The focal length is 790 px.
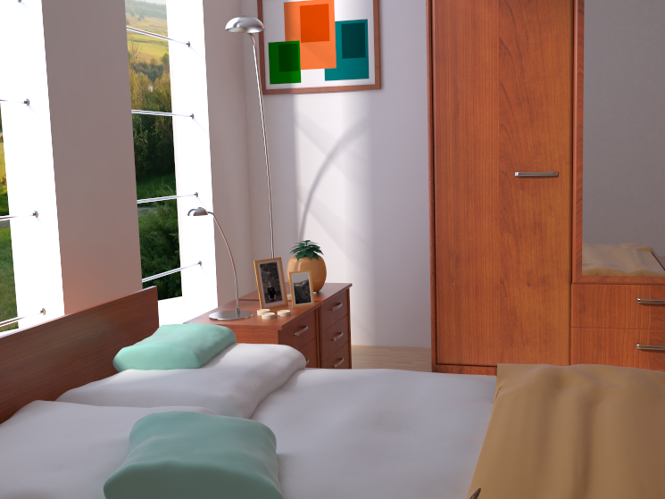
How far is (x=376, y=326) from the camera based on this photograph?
4169 millimetres

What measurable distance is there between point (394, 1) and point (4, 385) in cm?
269

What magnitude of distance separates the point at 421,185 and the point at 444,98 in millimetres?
637

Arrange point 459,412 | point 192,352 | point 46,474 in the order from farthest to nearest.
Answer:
point 192,352
point 459,412
point 46,474

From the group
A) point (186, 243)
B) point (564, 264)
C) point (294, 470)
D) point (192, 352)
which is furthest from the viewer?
point (186, 243)

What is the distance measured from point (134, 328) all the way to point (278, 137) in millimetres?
1765

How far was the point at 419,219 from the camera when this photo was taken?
4.03m

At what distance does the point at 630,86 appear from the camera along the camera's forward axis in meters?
3.23

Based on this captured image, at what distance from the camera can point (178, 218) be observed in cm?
391

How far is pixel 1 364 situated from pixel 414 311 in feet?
7.83

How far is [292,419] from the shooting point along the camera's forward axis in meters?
2.10

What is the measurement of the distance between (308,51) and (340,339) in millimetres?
1545

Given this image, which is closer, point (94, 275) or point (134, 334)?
point (134, 334)

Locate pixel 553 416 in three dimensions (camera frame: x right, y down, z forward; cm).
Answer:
(56, 42, 199)

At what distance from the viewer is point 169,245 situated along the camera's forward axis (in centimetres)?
597

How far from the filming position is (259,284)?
3027 mm

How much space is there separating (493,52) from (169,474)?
98.1 inches

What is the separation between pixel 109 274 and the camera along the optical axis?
301 cm

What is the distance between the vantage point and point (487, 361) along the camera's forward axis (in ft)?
11.6

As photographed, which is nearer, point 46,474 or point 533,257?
point 46,474

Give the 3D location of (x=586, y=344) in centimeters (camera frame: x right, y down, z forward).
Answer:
(111, 41, 342)

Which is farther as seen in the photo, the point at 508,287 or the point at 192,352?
the point at 508,287

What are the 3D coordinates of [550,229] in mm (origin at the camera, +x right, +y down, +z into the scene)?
(944, -85, 3399)
